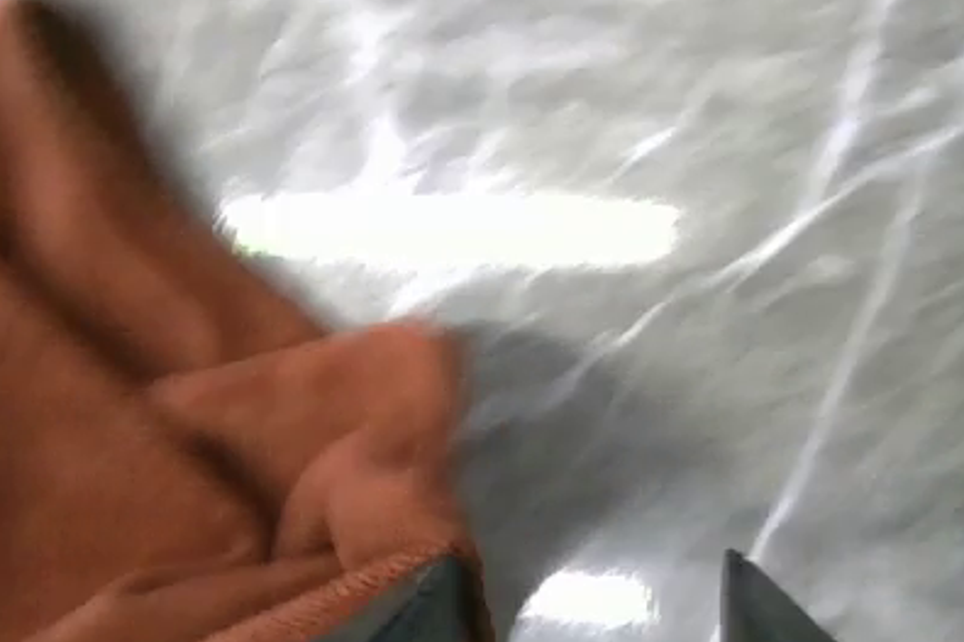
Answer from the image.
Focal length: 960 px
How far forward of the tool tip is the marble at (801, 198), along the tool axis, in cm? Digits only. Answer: 10.1
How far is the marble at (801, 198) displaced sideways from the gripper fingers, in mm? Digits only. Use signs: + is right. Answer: 44
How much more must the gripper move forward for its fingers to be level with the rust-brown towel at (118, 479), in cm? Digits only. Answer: 7.1
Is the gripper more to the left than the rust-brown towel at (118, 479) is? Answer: nope
